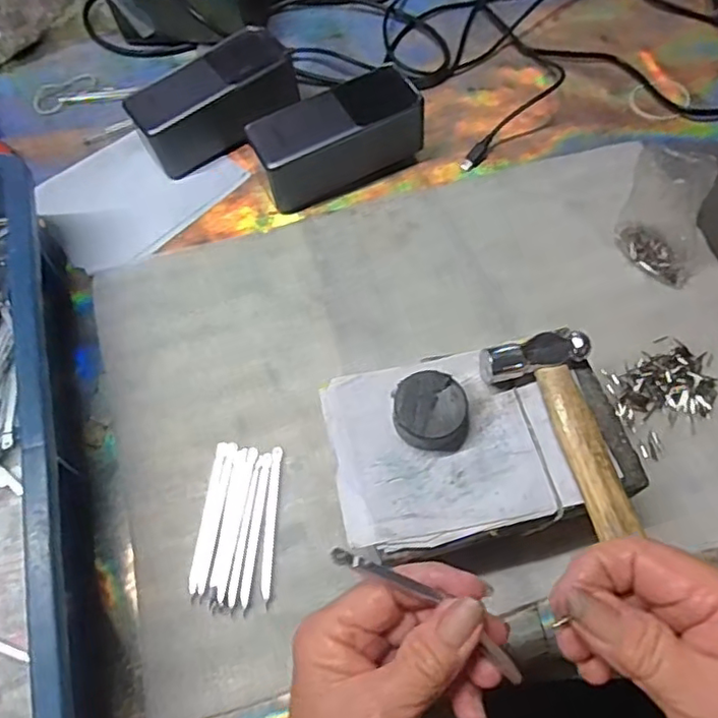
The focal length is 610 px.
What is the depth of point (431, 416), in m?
0.315
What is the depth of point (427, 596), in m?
0.236
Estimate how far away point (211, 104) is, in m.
0.459
